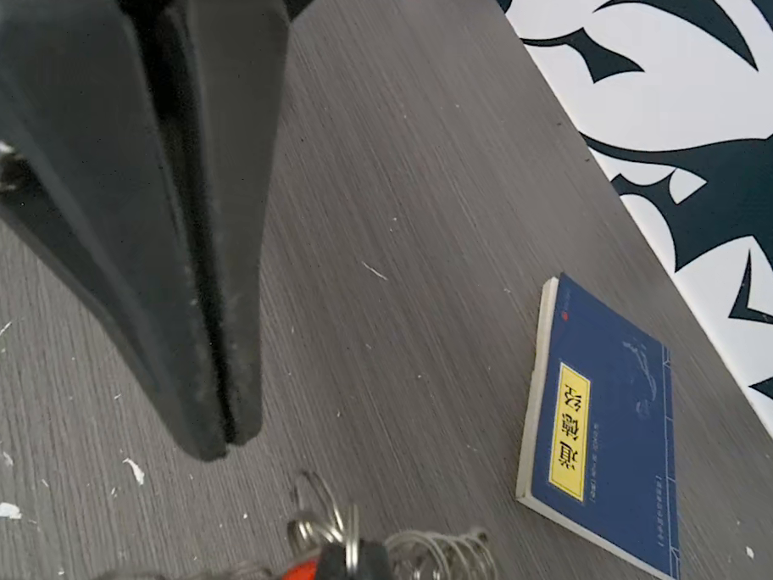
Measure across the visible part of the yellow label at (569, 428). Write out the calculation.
Actual span ≈ 8.7 cm
Opposite edges: (565, 492), (573, 370)
Apparent span = √((573 - 565)² + (492 - 370)²) = 122 px
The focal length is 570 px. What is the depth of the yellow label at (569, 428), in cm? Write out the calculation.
Distance = focal length · actual span / apparent span = 570 · 8.7 / 122 = 40.6 cm
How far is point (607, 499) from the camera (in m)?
0.404
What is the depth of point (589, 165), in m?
0.631
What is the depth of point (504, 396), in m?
0.431
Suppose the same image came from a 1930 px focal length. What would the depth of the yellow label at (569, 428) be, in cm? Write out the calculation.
Distance = focal length · actual span / apparent span = 1930 · 8.7 / 122 = 137.6 cm
